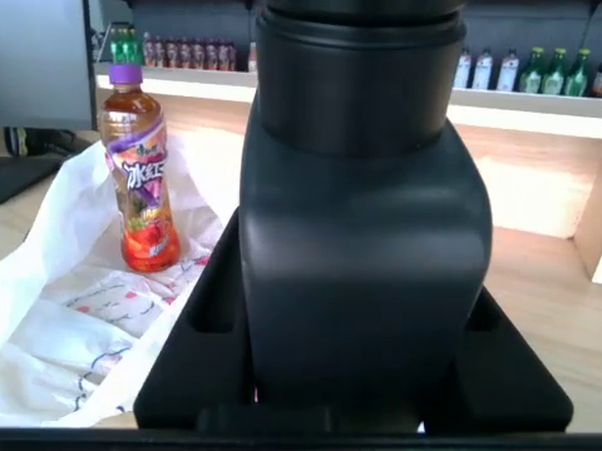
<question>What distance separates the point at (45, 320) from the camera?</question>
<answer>roughly 0.35 meters</answer>
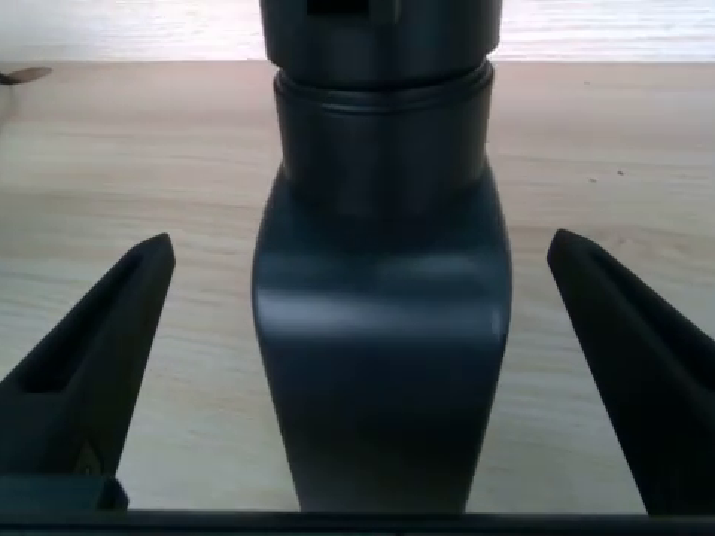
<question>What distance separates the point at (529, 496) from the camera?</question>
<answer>roughly 0.13 meters</answer>
